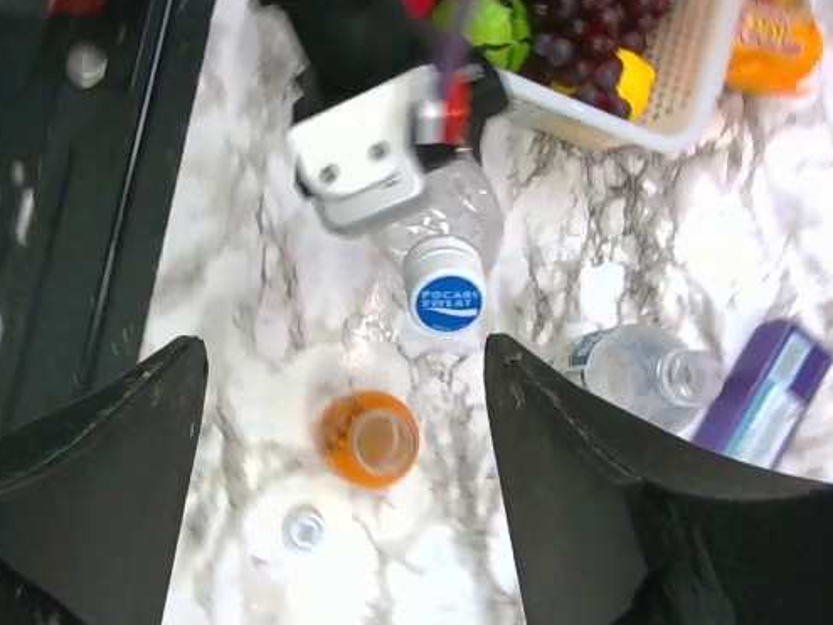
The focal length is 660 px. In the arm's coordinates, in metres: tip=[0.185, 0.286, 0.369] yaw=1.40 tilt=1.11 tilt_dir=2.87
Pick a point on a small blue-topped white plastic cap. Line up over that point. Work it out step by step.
Small blue-topped white plastic cap: pixel (441, 265)
Spot straight below the gripper: (274, 402)
Gap right in the image ≈ 0.049 m
Gap up in the image ≈ 0.041 m
Image right, in the arm's axes = (cos(yaw), sin(yaw)) = (cos(1.40), sin(1.40)) = (0.170, 0.985)
Image up, in the arm's axes = (-sin(yaw), cos(yaw)) = (-0.985, 0.170)
Move = gap right · image right + gap up · image up = 0.049 · (0.170, 0.985) + 0.041 · (-0.985, 0.170) = (-0.032, 0.055) m
Target = tip + move = (0.185, 0.286) + (-0.032, 0.055) = (0.153, 0.341) m
Distance to move = √((-0.032)² + 0.055²) = 0.064 m
Already lined up (within 0.02 m)? 0.064 ≥ 0.02, so no
